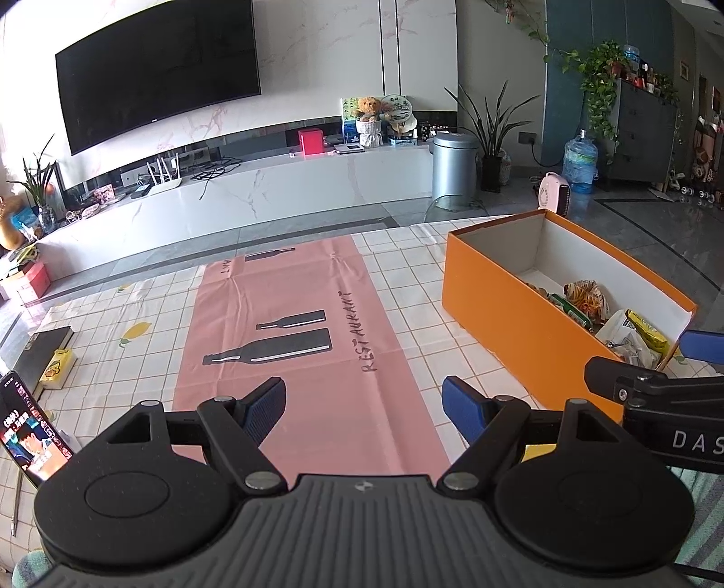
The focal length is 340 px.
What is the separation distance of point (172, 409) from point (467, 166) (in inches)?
66.81

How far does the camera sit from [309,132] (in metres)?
1.673

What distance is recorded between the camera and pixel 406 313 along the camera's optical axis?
470mm

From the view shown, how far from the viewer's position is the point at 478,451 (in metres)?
0.070

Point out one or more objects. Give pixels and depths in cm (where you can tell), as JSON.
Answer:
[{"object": "phone", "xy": [32, 434]}, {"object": "small yellow pack", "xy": [57, 369]}, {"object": "wall-mounted television", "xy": [159, 73], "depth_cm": 121.0}, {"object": "dark book", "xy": [43, 351]}, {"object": "grey bin", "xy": [454, 170], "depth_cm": 161.7}, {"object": "white media bench", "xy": [254, 190], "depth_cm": 163.2}]

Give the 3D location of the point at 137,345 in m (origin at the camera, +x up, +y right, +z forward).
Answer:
(-0.066, -0.350, 0.441)

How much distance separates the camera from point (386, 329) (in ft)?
1.460

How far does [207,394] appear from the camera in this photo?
0.371m

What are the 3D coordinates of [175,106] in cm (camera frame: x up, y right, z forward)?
(104.0, -98.2, 135.5)

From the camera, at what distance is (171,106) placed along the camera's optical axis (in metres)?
1.348

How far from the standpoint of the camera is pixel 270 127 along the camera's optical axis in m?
1.710

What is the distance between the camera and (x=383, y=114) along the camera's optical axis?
1.706 m

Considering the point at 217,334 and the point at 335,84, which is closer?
the point at 217,334

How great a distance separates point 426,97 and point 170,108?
147.3 centimetres

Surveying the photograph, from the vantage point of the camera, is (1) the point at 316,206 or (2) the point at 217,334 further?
(1) the point at 316,206

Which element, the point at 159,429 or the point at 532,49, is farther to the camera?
the point at 532,49

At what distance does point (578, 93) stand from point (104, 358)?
10.142 ft

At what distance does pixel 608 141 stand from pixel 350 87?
2.008 metres
